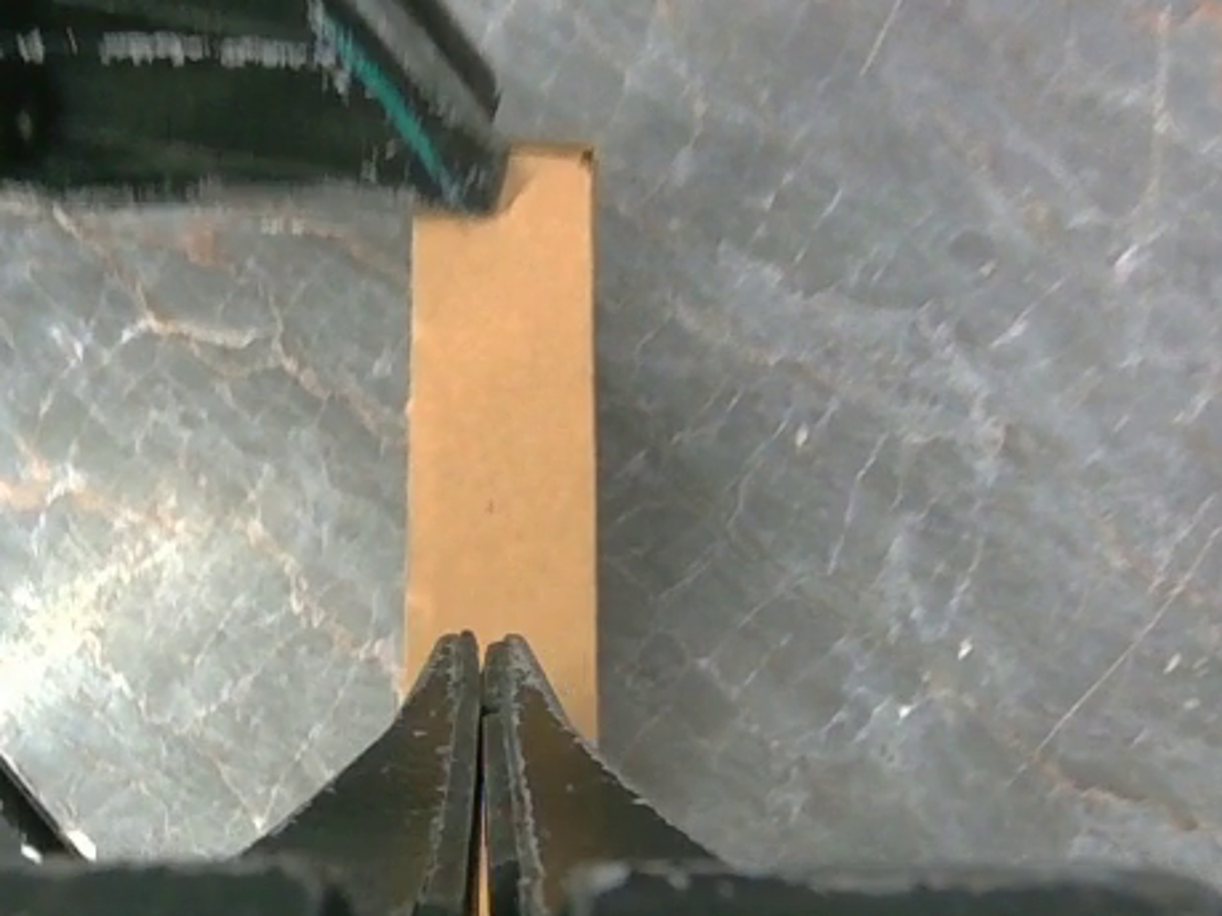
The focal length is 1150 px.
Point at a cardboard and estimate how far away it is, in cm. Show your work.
Location: (504, 270)
Endpoints: (408, 443), (595, 443)
Size in the image = 595 - 408 = 187 px
Actual size ≈ 3.0 cm
Distance from the camera = focal length × actual size / size in the image = 1150 × 3.0 / 187 = 18.4 cm
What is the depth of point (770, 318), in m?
0.33
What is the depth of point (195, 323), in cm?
33.0
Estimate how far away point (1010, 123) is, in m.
0.33
